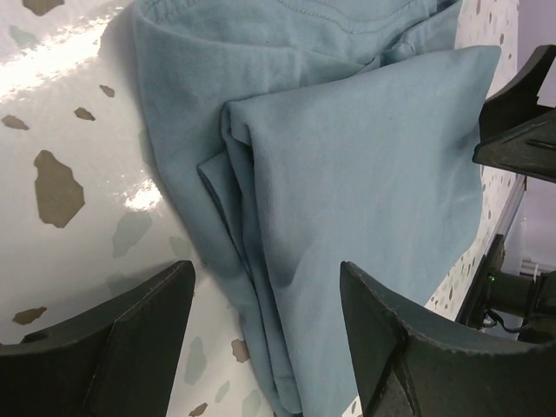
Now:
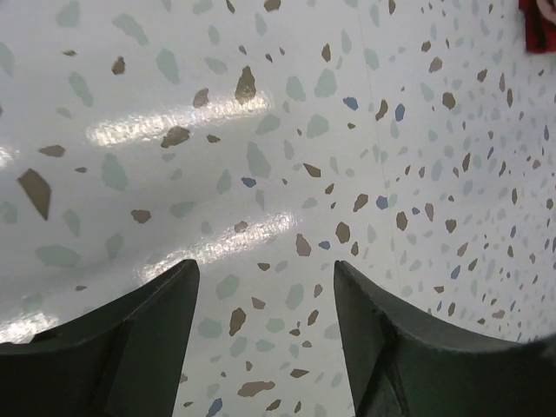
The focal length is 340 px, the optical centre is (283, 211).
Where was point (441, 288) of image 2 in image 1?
hidden
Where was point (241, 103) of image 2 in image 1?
[61, 226]
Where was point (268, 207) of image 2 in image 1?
hidden
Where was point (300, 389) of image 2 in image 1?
out of view
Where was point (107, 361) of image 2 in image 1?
on the gripper
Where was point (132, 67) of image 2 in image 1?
out of view
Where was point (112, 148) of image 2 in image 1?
out of view
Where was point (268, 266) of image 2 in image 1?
[204, 406]
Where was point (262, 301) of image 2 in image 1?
out of view
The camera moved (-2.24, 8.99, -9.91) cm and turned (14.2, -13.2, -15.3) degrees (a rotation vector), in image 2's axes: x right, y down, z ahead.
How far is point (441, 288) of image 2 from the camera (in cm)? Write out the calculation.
Same point in image 1: hidden, so can't triangulate
Depth ~ 36.3 cm
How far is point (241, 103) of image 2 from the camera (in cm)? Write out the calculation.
Same point in image 1: (61, 226)
Lens distortion: small
Without the rotation = (61, 226) rotated by (-14.2, 13.2, 15.3) degrees = (149, 261)
Shift in y = 261 - 103 = 158 px
Pixels from centre = 261 - 211 = 50 px
Depth = (focal length * move down - pixels from centre * move ahead) / shift = (340 * 8.99 - 50 * (-9.91)) / 158 = (3056.6 - (-495.5)) / 158 = 3552.1 / 158 = 22.5 cm
